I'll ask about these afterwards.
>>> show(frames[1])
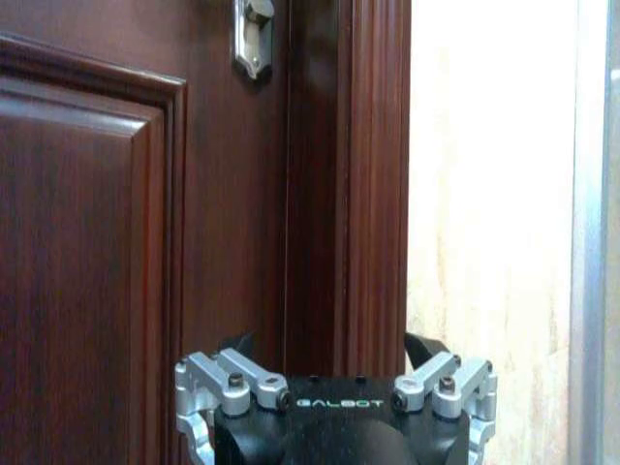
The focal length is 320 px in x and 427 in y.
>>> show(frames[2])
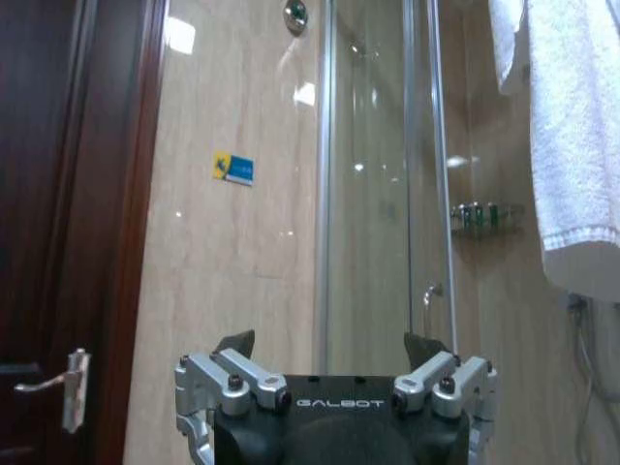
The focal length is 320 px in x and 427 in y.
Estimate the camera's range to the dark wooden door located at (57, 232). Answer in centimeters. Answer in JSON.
{"result_cm": 82.1}
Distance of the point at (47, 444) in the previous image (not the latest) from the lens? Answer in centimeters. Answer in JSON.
{"result_cm": 28.4}
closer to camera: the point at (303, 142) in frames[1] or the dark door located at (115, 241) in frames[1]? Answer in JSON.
{"result": "dark door located at (115, 241) in frames[1]"}
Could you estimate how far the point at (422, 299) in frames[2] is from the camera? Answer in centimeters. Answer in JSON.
{"result_cm": 66.9}
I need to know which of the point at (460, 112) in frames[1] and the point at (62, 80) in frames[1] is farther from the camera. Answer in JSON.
{"result": "point at (460, 112) in frames[1]"}
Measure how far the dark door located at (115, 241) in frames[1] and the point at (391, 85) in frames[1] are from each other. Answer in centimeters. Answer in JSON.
{"result_cm": 29.8}
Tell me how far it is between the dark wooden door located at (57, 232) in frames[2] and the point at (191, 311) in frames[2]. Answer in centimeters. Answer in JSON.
{"result_cm": 37.7}
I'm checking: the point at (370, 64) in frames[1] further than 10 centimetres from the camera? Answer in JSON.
{"result": true}
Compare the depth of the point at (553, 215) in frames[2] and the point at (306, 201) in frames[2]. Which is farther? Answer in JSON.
{"result": "point at (306, 201) in frames[2]"}
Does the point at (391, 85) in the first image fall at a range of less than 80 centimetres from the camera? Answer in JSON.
{"result": true}
